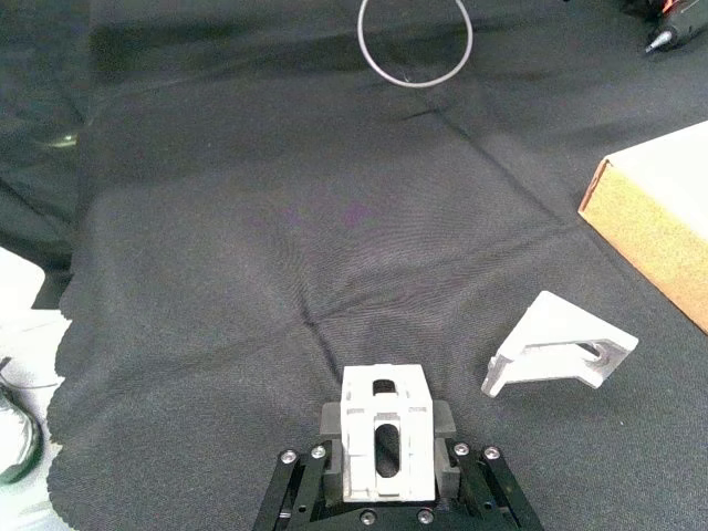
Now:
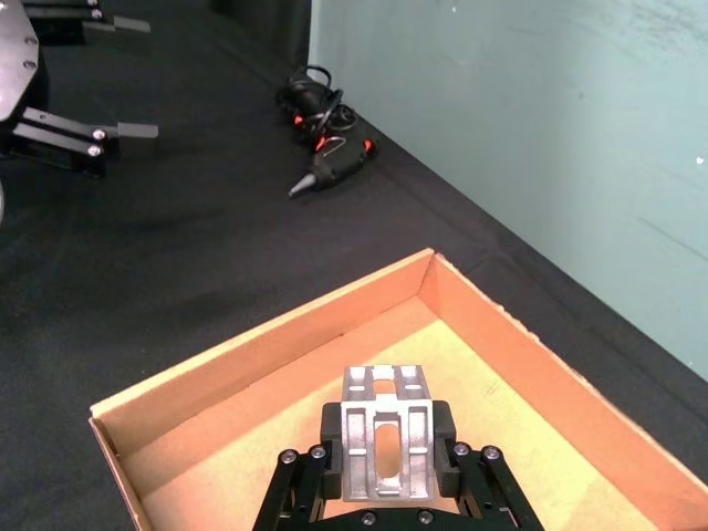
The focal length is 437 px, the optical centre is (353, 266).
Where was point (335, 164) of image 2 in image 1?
[691, 21]
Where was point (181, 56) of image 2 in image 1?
out of view
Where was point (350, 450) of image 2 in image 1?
moved
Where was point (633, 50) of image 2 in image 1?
out of view
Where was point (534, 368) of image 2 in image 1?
out of view
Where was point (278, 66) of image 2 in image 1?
out of view
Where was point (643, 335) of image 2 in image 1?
out of view
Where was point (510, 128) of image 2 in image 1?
out of view
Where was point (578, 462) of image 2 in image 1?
out of view
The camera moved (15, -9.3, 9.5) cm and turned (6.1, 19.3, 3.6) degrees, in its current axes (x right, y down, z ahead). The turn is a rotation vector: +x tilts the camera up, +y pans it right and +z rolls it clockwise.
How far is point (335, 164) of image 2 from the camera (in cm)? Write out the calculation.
In image 1: (691, 21)
Lens distortion: small
With the camera's turn undone = (691, 21) rotated by (-6.1, -19.3, -3.6) degrees = (478, 100)
Parallax in x = 478 − 335 = 143 px
Pixels from centre = 478 − 353 = 125 px
Depth = (focal length × move right − pixels from centre × move ahead) ÷ parallax = (437 × 15 − 125 × 9.5) ÷ 143 = (6555 − 1187.5) ÷ 143 = 5367.5 ÷ 143 = 37.5 cm
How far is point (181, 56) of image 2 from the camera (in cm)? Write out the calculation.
In image 1: out of view, so can't triangulate
Depth ≈ 50.6 cm
